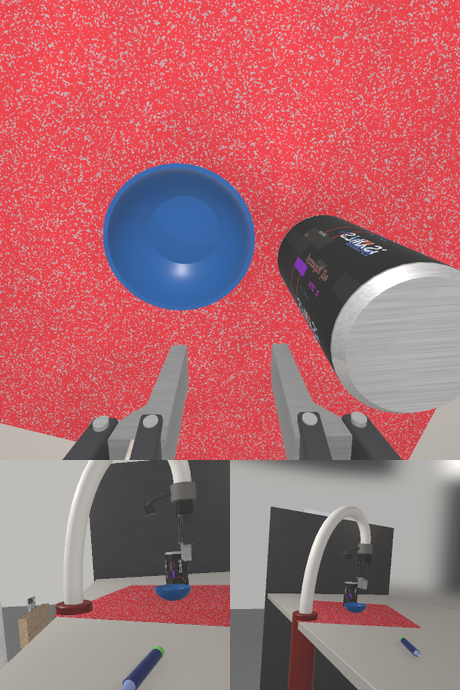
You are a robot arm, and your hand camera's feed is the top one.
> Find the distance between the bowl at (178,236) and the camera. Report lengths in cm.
about 22.6 centimetres
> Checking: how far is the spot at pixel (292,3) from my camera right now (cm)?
about 20.1 centimetres
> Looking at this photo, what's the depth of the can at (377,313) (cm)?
about 11.4 centimetres
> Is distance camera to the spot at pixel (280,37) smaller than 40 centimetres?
yes
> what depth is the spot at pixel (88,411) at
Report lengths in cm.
about 25.8 centimetres
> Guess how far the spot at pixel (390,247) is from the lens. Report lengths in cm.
about 13.8 centimetres
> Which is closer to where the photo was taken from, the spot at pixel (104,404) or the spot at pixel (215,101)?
the spot at pixel (215,101)
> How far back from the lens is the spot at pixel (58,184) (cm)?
about 21.9 centimetres
